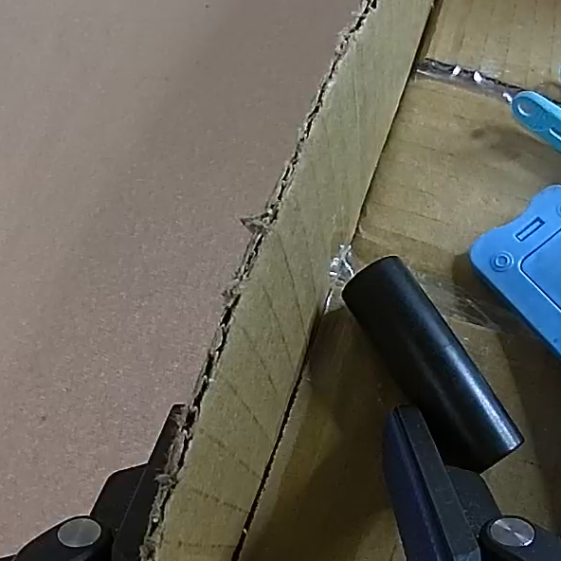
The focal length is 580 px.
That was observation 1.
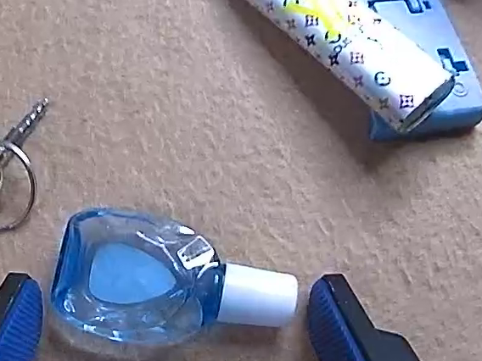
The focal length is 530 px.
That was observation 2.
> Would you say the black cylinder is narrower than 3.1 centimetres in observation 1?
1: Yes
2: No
1: Yes
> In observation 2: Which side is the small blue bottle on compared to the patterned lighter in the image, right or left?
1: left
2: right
1: left
